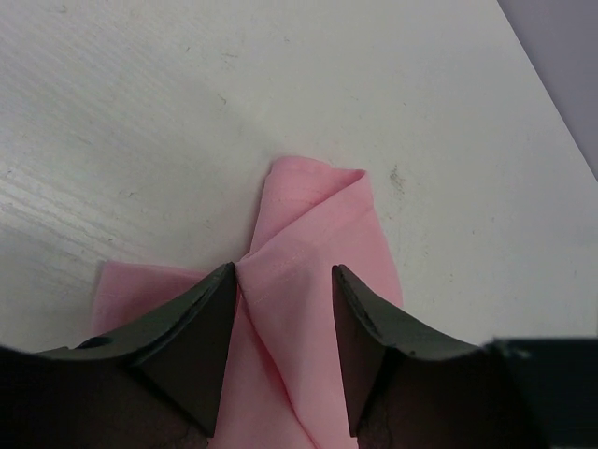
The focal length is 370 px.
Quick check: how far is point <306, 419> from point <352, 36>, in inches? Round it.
9 in
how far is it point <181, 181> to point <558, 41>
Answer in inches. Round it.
17 in
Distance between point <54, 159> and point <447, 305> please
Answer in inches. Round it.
10 in
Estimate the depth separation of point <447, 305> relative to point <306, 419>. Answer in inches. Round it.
4 in
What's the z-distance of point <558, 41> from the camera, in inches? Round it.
15 in
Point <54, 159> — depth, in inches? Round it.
5 in
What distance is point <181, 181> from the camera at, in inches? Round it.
6 in
